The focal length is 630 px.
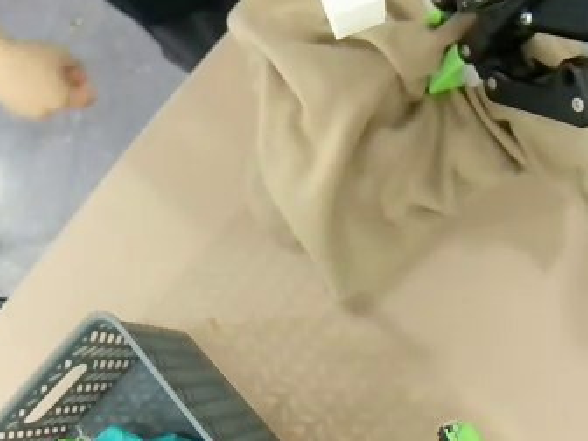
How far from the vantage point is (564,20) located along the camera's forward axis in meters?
0.192

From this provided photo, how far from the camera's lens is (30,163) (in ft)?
5.559

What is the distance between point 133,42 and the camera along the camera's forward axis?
1651 mm

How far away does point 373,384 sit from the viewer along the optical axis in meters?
0.521

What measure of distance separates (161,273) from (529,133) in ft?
1.279

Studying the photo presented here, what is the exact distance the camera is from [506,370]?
0.492 metres

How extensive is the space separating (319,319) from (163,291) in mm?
151

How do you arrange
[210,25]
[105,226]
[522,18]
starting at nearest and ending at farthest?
[522,18] → [105,226] → [210,25]

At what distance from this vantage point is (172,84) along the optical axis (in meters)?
1.592

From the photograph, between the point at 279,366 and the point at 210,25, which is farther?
the point at 210,25

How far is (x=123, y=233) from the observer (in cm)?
60.7

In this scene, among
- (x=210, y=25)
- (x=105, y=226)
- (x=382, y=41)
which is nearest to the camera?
(x=382, y=41)

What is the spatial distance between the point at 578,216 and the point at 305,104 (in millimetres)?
321

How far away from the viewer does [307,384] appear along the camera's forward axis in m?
0.536

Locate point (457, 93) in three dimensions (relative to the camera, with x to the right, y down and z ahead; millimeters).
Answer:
(80, -61, 299)

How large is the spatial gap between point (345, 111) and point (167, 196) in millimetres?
363

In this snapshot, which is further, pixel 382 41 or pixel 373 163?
pixel 373 163

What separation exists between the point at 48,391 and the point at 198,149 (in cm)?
26.1

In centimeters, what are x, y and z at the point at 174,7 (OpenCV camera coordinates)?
(-13.1, -23.9, 68.1)

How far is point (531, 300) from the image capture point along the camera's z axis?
1.622ft

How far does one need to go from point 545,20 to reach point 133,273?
479mm

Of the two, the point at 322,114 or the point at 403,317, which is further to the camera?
the point at 403,317

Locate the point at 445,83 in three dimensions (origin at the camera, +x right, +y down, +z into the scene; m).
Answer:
(0.069, -0.062, 0.282)
